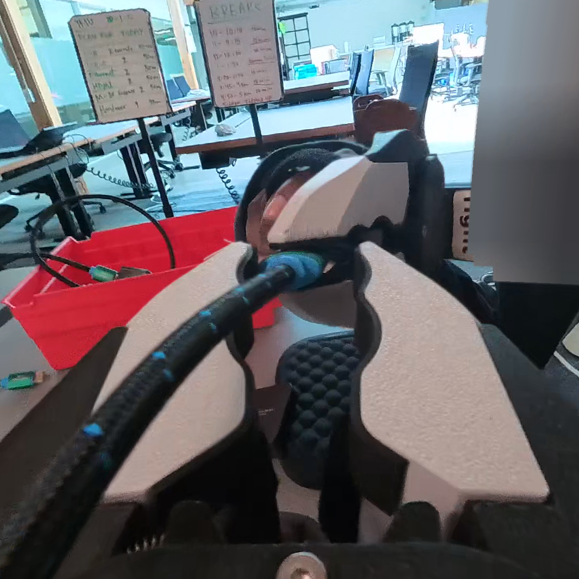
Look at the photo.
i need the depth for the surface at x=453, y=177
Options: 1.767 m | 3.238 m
3.238 m

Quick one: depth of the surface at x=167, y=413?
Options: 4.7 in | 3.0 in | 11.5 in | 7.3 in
3.0 in

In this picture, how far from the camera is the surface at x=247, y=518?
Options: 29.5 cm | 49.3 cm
29.5 cm

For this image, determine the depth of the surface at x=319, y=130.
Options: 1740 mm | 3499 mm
1740 mm

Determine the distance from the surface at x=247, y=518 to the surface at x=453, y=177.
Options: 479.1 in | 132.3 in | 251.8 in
132.3 in

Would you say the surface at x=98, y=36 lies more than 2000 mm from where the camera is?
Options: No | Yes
No

